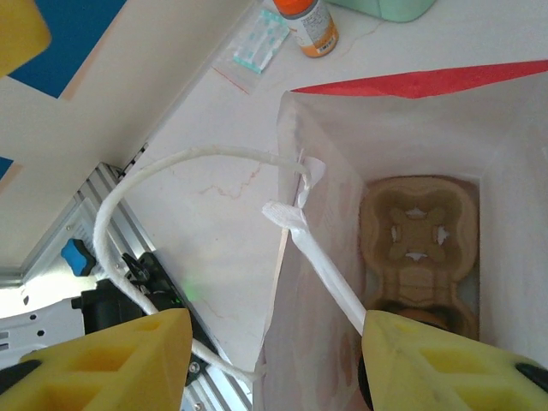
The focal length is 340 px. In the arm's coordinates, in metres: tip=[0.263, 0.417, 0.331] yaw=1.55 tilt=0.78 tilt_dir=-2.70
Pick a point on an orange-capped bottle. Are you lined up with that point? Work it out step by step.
Orange-capped bottle: pixel (311, 25)
Spot straight below the gripper: (342, 306)
Gap right in the image ≈ -0.063 m
Gap up in the image ≈ 0.314 m
Image right, in the arm's axes = (cos(yaw), sin(yaw)) = (cos(1.55), sin(1.55)) = (0.021, 1.000)
Image up, in the arm's axes = (-sin(yaw), cos(yaw)) = (-1.000, 0.021)
Move = gap right · image right + gap up · image up = -0.063 · (0.021, 1.000) + 0.314 · (-1.000, 0.021) = (-0.315, -0.056) m
New position = tip + move = (0.263, 0.417) + (-0.315, -0.056) = (-0.052, 0.361) m
Length of the move = √((-0.315)² + (-0.056)²) = 0.320 m
Lined up (within 0.02 m)? 0.320 ≥ 0.02, so no
